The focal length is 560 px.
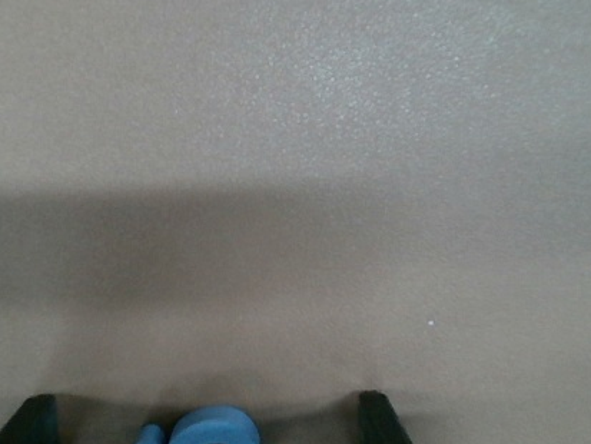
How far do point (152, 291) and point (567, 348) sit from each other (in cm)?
10.9

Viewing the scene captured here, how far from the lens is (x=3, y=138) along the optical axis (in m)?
0.131

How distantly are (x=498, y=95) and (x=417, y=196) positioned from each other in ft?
0.106

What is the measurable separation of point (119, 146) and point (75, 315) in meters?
0.045

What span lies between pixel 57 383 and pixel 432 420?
0.323 feet

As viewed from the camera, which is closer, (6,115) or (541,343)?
(6,115)

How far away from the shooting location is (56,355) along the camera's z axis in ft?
0.454

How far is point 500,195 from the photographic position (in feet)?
0.475

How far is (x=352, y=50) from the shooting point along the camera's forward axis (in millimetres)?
137

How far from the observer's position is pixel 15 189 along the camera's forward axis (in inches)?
5.22

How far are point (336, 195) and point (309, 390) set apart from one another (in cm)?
5.1

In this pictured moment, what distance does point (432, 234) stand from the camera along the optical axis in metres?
0.144

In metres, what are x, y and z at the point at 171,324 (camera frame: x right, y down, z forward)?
(-0.032, 0.026, 0.140)

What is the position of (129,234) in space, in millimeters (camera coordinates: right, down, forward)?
(-42, 3, 137)

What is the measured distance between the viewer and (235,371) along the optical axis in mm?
143

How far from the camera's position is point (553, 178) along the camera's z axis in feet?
0.478

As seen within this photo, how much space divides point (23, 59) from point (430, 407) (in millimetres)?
136

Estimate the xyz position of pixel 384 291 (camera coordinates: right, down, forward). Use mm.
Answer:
(22, 18, 145)

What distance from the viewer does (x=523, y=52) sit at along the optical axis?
14.1cm
